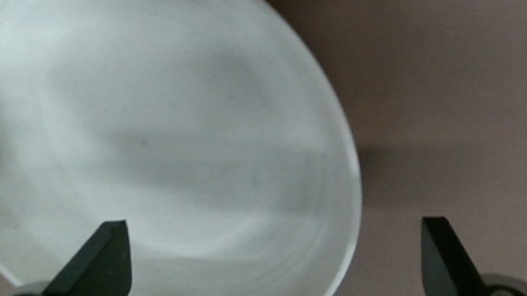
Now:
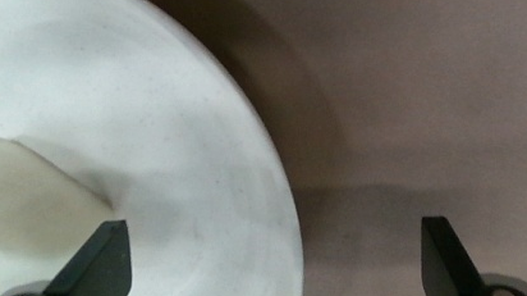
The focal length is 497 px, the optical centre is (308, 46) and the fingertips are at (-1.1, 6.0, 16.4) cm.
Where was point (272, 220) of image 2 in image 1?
[328, 169]
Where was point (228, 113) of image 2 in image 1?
[293, 74]
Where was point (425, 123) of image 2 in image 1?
[468, 86]
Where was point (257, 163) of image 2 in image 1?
[318, 119]
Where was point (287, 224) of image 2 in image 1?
[343, 173]
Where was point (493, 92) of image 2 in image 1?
out of view
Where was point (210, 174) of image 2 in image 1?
[271, 129]
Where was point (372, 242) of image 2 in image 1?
[413, 191]
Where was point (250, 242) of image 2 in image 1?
[306, 189]
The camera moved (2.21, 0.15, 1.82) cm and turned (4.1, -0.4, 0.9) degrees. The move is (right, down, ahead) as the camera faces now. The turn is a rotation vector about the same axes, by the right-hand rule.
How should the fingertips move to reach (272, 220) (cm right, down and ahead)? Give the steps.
In image 1: (328, 169)
Lens distortion: small
Corrected for the turn = (328, 169) rotated by (-4.1, 0.4, -0.9) degrees = (334, 207)
Disparity in x = 334 - 272 = 62 px
Pixels from centre = 334 - 308 = 26 px
Depth = (focal length · move right - pixels from centre · move ahead) / disparity = (497 · 2.21 - 26 · 1.82) / 62 = (1098.37 - 47.32) / 62 = 1051.05 / 62 = 17.0 cm
Right of the camera = (x - centre x) · depth / focal length = (272 - 308) · 17.0 / 497 = -1.2 cm
Down from the camera = (y - centre y) · depth / focal length = (220 - 46) · 17.0 / 497 = 6.0 cm
From the fingertips = (right, down, depth) - fingertips = (-1.2, 6.0, 17.0) - (-1.1, 6.0, 16.4) = (-0.1, 0.0, 0.6) cm
If I closed now, would that point be between the fingertips? maybe
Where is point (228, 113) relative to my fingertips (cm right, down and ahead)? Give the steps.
In image 1: (293, 74)
Lens distortion: small
Corrected for the turn = (293, 74) rotated by (-4.1, 0.4, -0.9) degrees = (297, 110)
Disparity in x = 297 - 228 = 69 px
Pixels from centre = 297 - 308 = -11 px
Depth = (focal length · move right - pixels from centre · move ahead) / disparity = (497 · 2.21 - (-11) · 1.82) / 69 = (1098.37 - (-20.02)) / 69 = 1118.39 / 69 = 16.2 cm
Right of the camera = (x - centre x) · depth / focal length = (228 - 308) · 16.2 / 497 = -2.6 cm
Down from the camera = (y - centre y) · depth / focal length = (113 - 46) · 16.2 / 497 = 2.2 cm
From the fingertips = (right, down, depth) - fingertips = (-2.6, 2.2, 16.2) - (-1.1, 6.0, 16.4) = (-1.5, -3.8, -0.2) cm
If I closed now, would that point be between the fingertips? no
